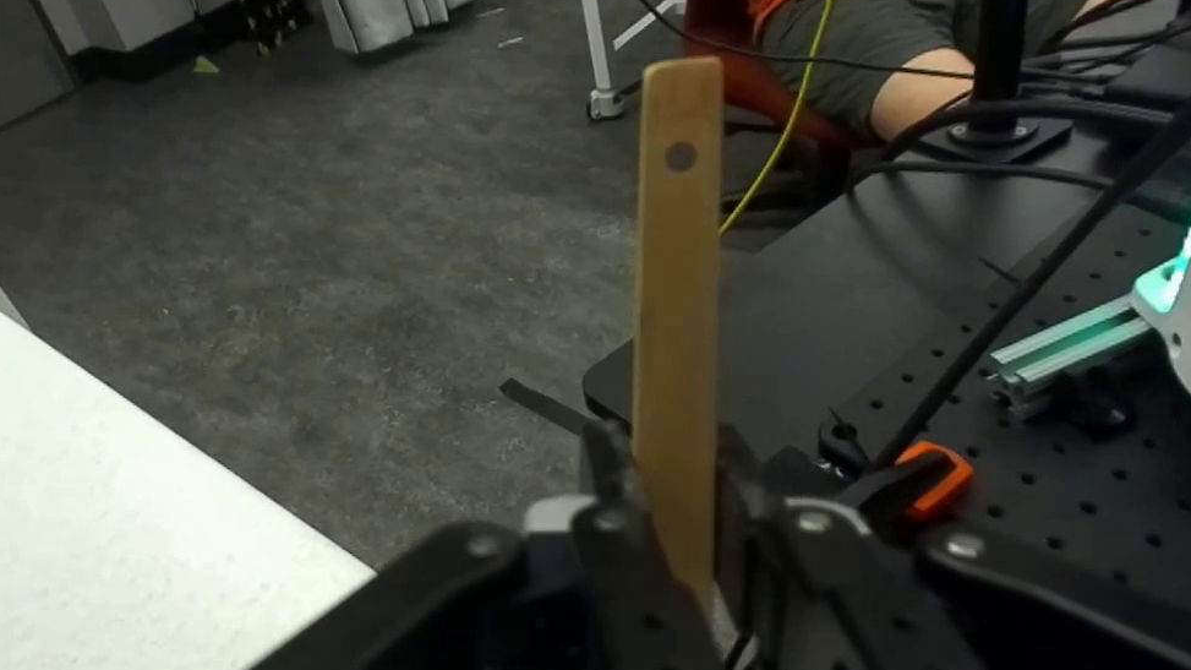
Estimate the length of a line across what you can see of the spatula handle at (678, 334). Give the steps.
True size ≈ 1.3 cm
Opposite edges: (634, 333), (717, 335)
Size in the image = √((717 − 634)² + (335 − 333)²) = 83 px
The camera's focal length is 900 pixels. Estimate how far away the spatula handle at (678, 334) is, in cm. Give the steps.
Depth = focal length × true size / size in the image = 900 × 1.3 / 83 = 14.1 cm
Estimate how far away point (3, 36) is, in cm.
420.5
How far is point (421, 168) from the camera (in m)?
2.912
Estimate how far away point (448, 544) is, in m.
0.120
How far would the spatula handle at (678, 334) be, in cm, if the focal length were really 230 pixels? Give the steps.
Depth = focal length × true size / size in the image = 230 × 1.3 / 83 = 3.6 cm
